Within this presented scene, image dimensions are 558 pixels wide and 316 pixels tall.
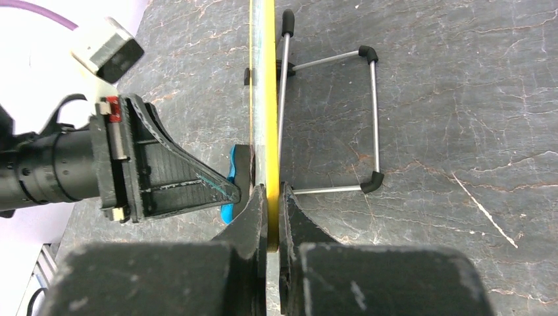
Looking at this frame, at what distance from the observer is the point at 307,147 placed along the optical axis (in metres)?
0.328

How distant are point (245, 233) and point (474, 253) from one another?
0.218 m

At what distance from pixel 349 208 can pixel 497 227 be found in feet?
0.388

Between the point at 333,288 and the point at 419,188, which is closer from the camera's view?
the point at 333,288

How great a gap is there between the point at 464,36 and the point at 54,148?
0.359 metres

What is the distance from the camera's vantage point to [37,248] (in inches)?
27.51

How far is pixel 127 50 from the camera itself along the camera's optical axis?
0.764 feet

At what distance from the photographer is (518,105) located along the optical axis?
0.224 meters

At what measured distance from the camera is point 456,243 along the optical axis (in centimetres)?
22.7

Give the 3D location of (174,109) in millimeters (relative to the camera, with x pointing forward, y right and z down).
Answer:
(502, -182, -87)

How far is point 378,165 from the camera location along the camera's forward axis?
0.275 metres

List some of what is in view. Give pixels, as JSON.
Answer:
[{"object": "bent wire stand", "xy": [375, 118]}]

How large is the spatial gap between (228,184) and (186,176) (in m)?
0.035

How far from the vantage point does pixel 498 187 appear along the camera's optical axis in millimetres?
220

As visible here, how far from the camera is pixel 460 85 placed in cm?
25.1

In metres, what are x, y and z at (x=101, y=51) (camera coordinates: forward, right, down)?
(0.216, -0.135, -0.083)

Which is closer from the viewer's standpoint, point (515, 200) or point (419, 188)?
point (515, 200)
